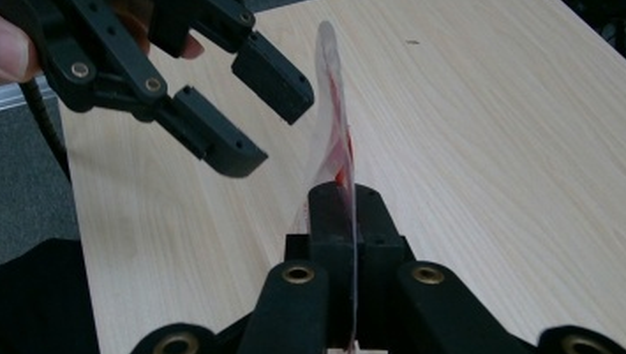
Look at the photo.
<question>Who's closer to the camera, the spot at pixel x=87, y=166 or the spot at pixel x=97, y=32?</question>
<answer>spot at pixel x=97, y=32</answer>
<question>what is distance between the spot at pixel x=87, y=166 and the spot at pixel x=489, y=273
Answer in m. Just the number.</question>
<answer>0.365</answer>
<question>depth from camera for the spot at pixel x=376, y=67
Answer in m. Just the number.</question>
<answer>0.422</answer>
